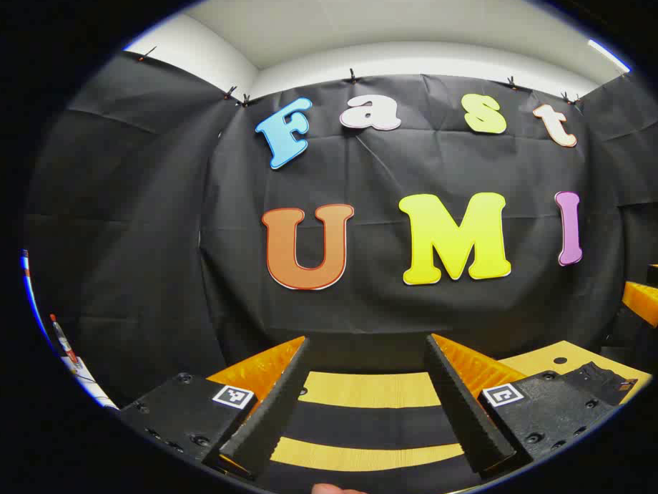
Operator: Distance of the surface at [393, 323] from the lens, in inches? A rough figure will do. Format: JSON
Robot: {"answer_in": 25}
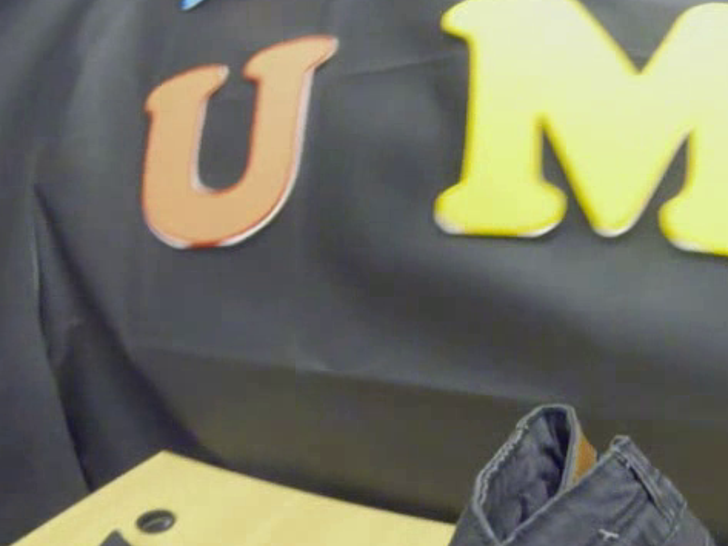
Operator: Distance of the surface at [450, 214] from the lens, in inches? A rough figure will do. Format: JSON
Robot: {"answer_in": 19}
